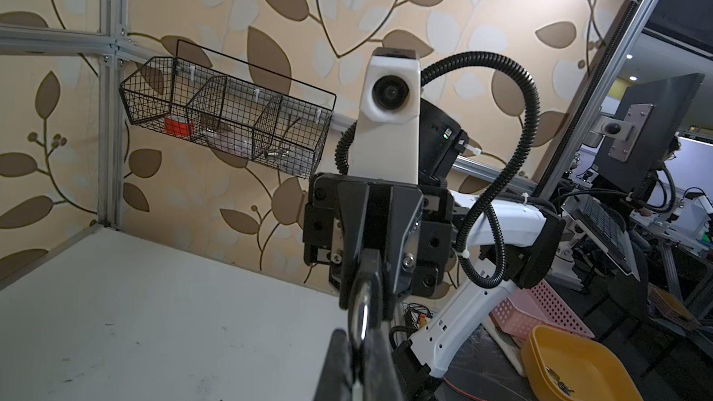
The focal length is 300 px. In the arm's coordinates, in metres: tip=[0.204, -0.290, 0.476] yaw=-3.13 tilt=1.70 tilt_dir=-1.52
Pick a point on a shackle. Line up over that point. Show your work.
Shackle: pixel (359, 309)
Where the gripper would land: below the image
Offset right in the image ≈ 0.000 m
Offset up in the image ≈ 0.013 m
Image right, in the arm's axes = (cos(yaw), sin(yaw)) = (cos(-3.13), sin(-3.13)) = (-1.000, -0.012)
Image up, in the arm's axes = (-sin(yaw), cos(yaw)) = (0.012, -1.000)
Move = offset right · image right + offset up · image up = 0.000 · (-1.000, -0.012) + 0.013 · (0.012, -1.000) = (0.000, -0.013) m
Target = tip + move = (0.204, -0.290) + (0.000, -0.013) = (0.204, -0.303) m
Length of the move = √(0.000² + (-0.013)²) = 0.013 m
Lined up before the move (within 0.02 m)? 0.013 < 0.02, so yes
